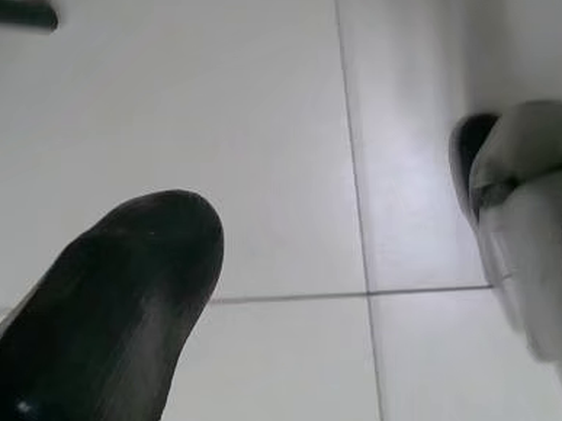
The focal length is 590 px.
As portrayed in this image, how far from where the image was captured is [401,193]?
609mm

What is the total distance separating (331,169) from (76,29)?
1.027 feet

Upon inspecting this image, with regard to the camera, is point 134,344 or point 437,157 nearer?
point 134,344

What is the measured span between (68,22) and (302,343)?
1.428 ft

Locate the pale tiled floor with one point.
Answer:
(196, 68)

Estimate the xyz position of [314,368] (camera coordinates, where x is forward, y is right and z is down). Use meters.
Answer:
(0.683, 0.039, 0.180)

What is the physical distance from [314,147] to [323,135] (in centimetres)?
1.5

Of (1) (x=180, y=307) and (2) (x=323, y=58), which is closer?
(1) (x=180, y=307)

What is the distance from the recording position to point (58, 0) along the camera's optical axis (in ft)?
2.123

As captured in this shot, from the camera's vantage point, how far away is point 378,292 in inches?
25.74

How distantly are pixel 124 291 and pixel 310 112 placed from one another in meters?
0.536

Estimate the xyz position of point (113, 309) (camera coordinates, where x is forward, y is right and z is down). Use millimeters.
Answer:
(70, -19, 11)

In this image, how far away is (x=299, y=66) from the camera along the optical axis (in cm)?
58.4

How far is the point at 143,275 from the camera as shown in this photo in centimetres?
7.6

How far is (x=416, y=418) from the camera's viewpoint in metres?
0.674

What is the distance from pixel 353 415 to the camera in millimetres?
681

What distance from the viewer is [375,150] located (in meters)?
0.604
